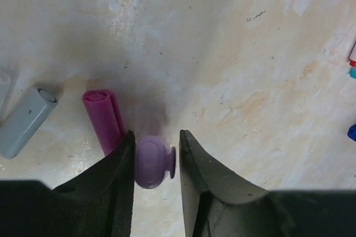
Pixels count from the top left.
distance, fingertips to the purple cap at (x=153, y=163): 2.3 cm.
